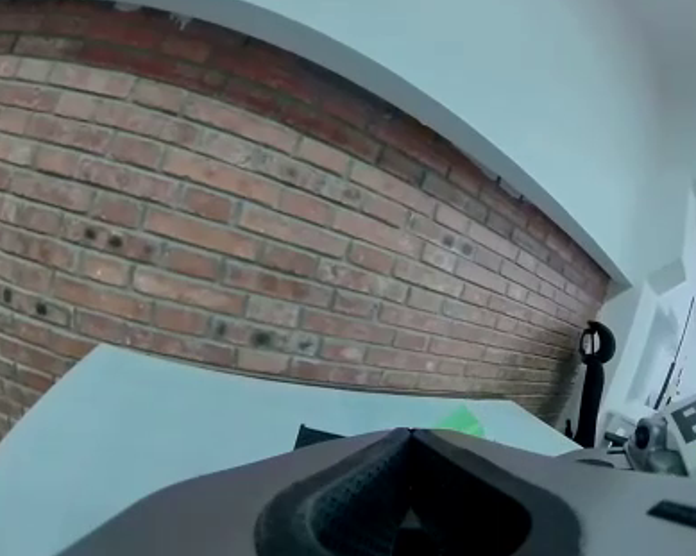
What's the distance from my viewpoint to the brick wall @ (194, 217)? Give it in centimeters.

50.6 cm

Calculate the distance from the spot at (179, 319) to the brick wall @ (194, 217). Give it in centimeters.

20.2 cm

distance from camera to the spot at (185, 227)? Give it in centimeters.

50.5 cm

